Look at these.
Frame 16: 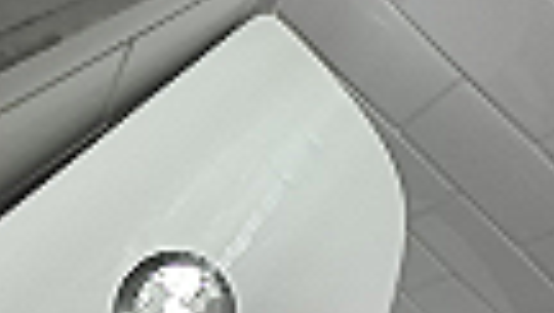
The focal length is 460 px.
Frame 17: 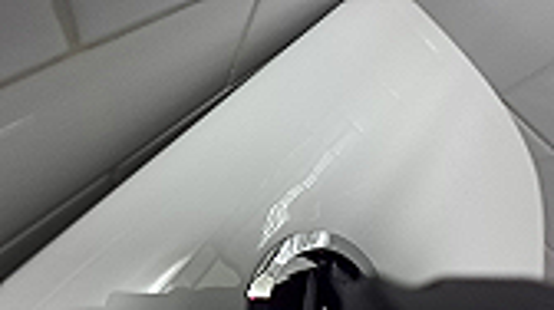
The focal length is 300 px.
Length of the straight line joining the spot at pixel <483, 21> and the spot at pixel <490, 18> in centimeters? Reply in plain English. The spot at pixel <483, 21> and the spot at pixel <490, 18> sit about 0.5 cm from each other.
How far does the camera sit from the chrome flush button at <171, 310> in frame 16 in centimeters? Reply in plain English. Looking through the camera, the chrome flush button at <171, 310> in frame 16 is about 21.5 cm away.
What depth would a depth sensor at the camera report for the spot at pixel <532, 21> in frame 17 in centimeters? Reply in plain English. The distance from the camera to the spot at pixel <532, 21> in frame 17 comes out to 22.7 cm.
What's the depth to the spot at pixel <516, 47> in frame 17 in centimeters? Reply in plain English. The distance between the lens and the spot at pixel <516, 47> in frame 17 is 24.3 cm.
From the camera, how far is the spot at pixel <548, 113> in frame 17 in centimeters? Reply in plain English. Seen from the camera, the spot at pixel <548, 113> in frame 17 lies at a depth of 25.9 cm.
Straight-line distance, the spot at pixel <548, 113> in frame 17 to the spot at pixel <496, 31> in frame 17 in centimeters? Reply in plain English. The estimated distance from the spot at pixel <496, 31> in frame 17 to the spot at pixel <548, 113> in frame 17 is 8.9 cm.
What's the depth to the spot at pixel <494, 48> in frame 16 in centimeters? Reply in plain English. The spot at pixel <494, 48> in frame 16 has a depth from the camera of 33.7 cm.
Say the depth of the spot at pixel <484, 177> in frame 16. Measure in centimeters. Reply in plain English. Seen from the camera, the spot at pixel <484, 177> in frame 16 lies at a depth of 39.5 cm.
